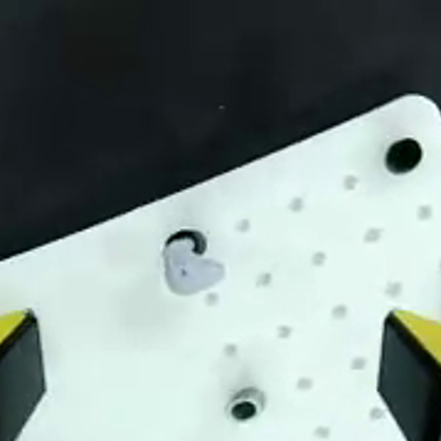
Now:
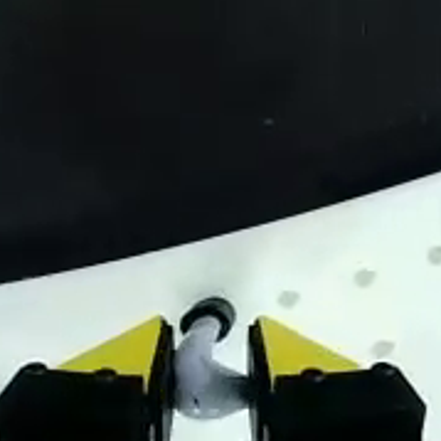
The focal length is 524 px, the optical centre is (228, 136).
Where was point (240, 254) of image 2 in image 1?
[201, 200]
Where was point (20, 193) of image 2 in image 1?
[44, 180]
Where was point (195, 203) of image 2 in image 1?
[170, 168]
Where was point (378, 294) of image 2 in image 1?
[308, 216]
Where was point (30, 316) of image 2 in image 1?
[60, 268]
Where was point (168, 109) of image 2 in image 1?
[146, 105]
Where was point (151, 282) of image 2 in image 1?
[141, 226]
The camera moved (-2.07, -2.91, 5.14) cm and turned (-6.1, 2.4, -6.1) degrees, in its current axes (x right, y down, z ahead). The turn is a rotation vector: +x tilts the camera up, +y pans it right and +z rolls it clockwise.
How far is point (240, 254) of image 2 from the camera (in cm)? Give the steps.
In image 1: (201, 200)
Lens distortion: small
Without the rotation = (201, 200) rotated by (6.1, -2.4, 6.1) degrees = (176, 140)
Shift in y = 140 − 254 = -114 px
Pixels from centre = 140 − 136 = 4 px
Depth = (focal length × move down − pixels from centre × move ahead) ÷ shift = (524 × (-2.91) − 4 × 5.14) ÷ (-114) = (-1524.84 − 20.56) ÷ (-114) = -1545.4 ÷ (-114) = 13.6 cm
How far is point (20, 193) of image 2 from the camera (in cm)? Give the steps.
In image 1: (44, 180)
Lens distortion: too large to triangulate
Estimated depth ≈ 14.8 cm
